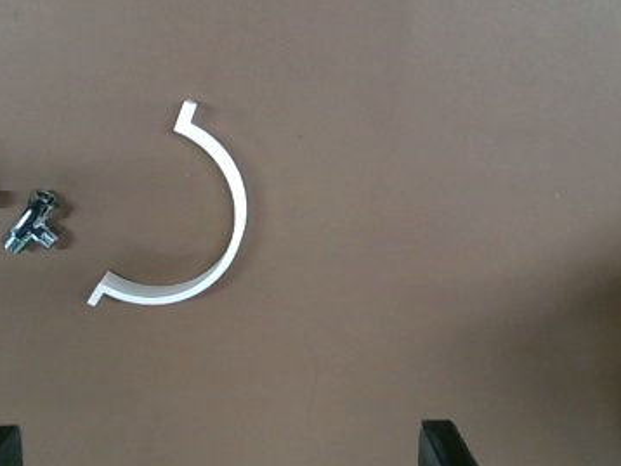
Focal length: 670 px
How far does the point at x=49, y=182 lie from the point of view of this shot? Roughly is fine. 56 cm
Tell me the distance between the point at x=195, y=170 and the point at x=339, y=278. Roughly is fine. 15 cm
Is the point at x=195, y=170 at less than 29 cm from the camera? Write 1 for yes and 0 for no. 0
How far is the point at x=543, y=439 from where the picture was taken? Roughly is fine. 62 cm
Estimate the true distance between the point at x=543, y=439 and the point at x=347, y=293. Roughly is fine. 22 cm
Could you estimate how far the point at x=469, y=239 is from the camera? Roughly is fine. 58 cm
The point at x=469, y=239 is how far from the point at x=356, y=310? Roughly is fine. 11 cm
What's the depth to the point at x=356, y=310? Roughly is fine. 59 cm
